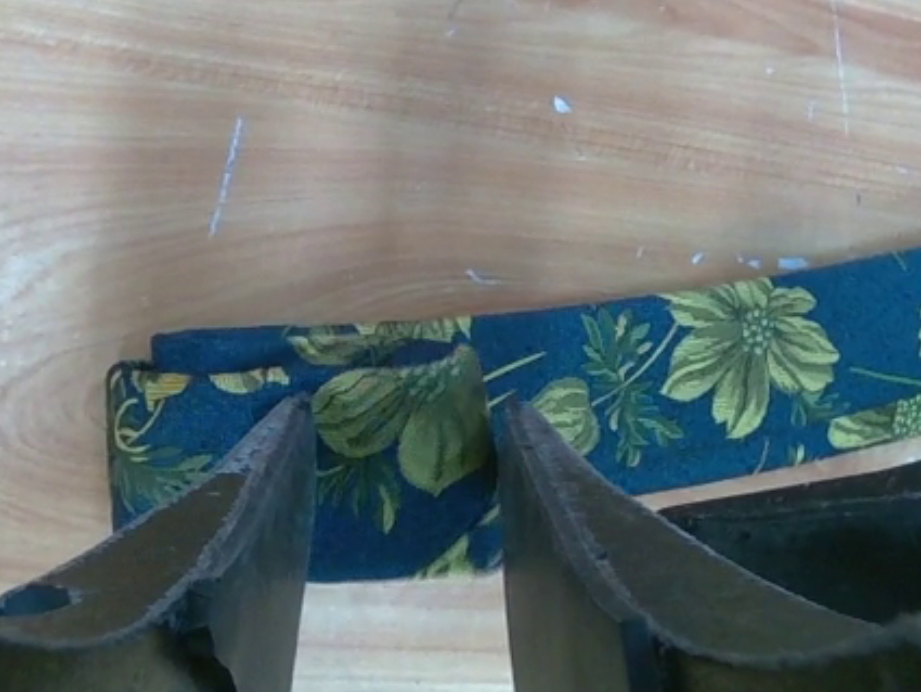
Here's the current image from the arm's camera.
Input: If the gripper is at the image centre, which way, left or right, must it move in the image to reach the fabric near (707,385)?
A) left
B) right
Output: B
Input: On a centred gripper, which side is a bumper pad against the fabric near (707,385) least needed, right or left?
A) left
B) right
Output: A
